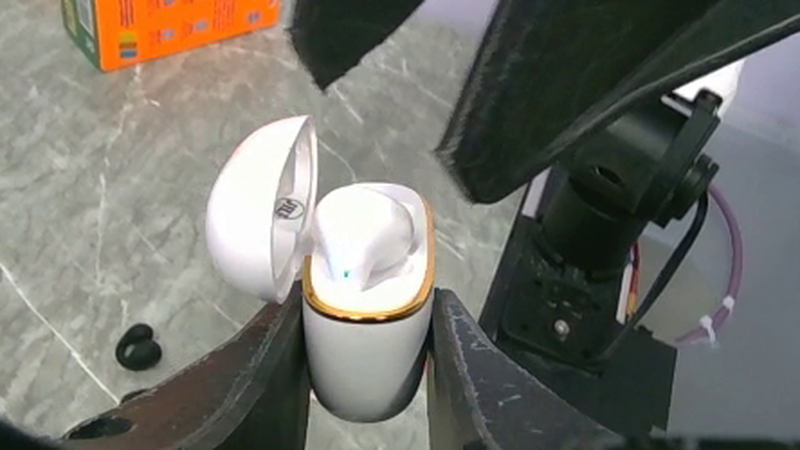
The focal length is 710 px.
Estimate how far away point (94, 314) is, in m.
0.393
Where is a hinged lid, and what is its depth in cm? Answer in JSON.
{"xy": [258, 213], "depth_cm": 11.6}
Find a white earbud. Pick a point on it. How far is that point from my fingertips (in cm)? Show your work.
Where the fingertips would meet: pixel (375, 301), depth ≈ 14.9 cm
White earbud: pixel (363, 231), depth ≈ 11.8 cm
Ahead = object depth - fingertip depth = 11.8 - 14.9 = -3.1 cm
Right of the fingertips ≈ -0.1 cm
Down from the fingertips ≈ -1.5 cm
Total distance = sqrt(ahead^2 + right^2 + down^2) = sqrt((-3.1)^2 + (-0.1)^2 + (-1.5)^2) = 3.4 cm
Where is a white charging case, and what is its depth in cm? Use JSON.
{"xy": [363, 337], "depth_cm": 11.3}
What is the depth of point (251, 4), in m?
0.593
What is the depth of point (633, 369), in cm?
43.8
